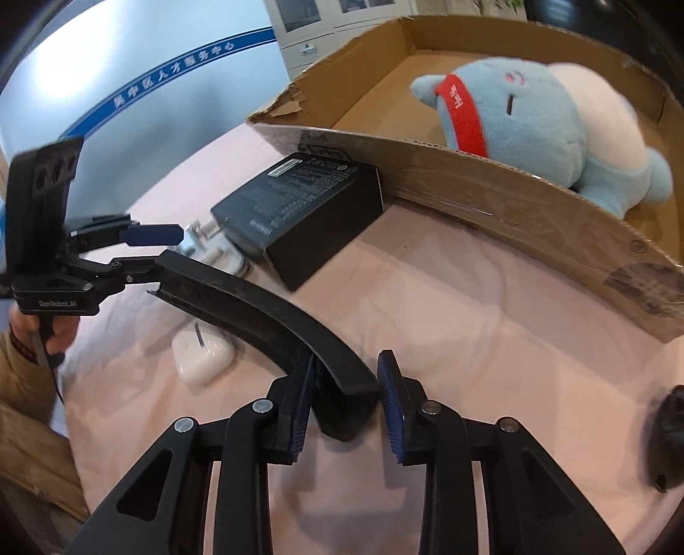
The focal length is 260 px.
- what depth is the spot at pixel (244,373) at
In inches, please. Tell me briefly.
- The spot at pixel (244,373) sits 5.6in from the camera.
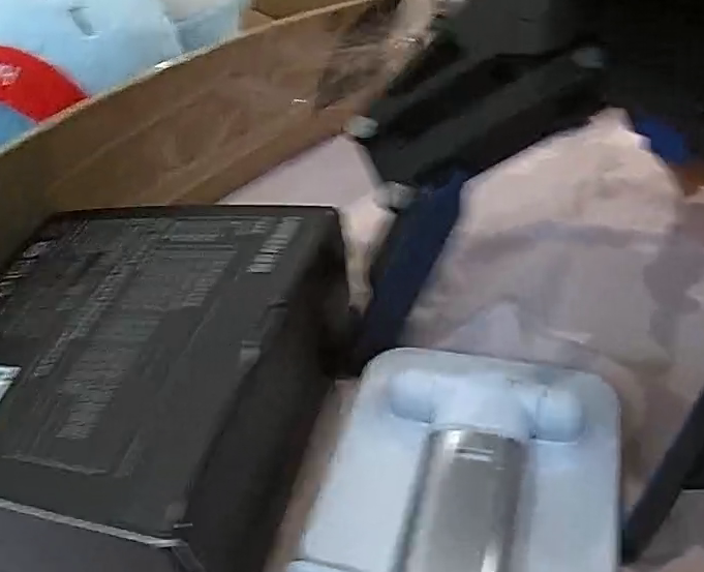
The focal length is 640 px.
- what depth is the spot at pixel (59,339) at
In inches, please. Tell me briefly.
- The spot at pixel (59,339) sits 5.2in from the camera.
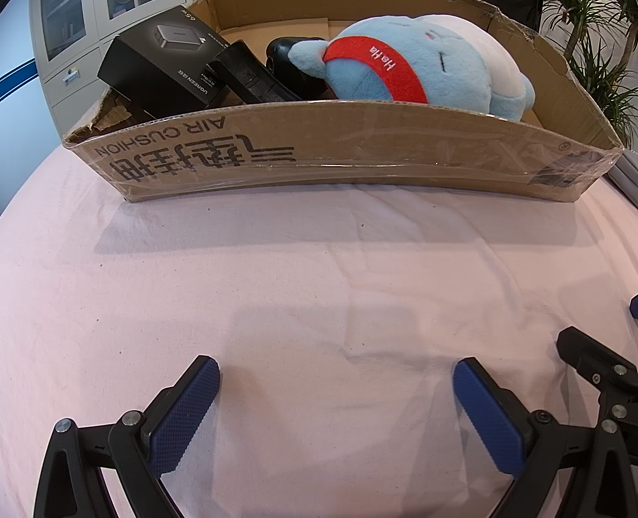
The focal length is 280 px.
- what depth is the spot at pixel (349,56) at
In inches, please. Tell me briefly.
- The spot at pixel (349,56) sits 5.6in from the camera.
